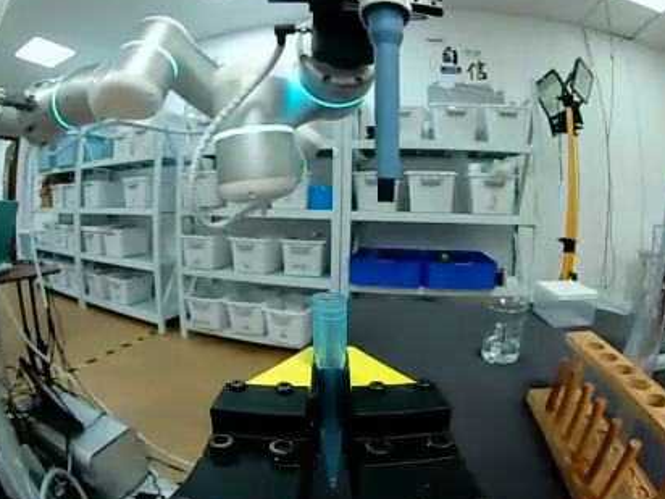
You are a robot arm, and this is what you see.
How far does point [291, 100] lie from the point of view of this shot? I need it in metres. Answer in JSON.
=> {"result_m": 0.37}
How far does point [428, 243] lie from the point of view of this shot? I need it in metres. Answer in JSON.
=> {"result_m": 2.41}
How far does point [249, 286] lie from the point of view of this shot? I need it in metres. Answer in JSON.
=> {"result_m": 2.49}
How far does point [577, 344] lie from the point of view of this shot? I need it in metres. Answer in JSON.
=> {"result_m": 0.27}
